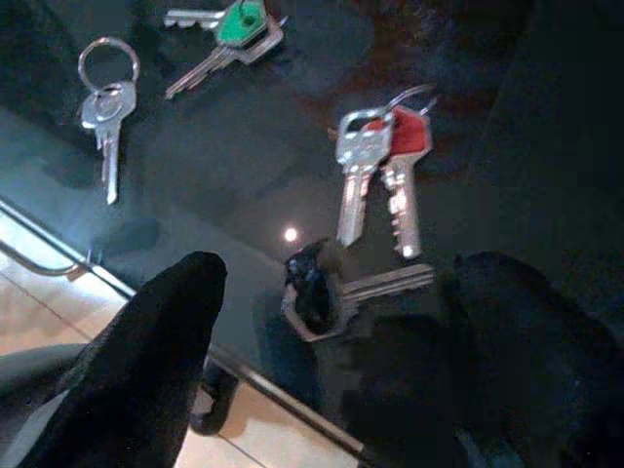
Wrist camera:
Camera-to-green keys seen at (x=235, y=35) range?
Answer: 16.0 centimeters
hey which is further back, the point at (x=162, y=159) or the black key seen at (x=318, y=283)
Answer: the point at (x=162, y=159)
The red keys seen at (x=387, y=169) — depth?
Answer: 13.3 centimeters
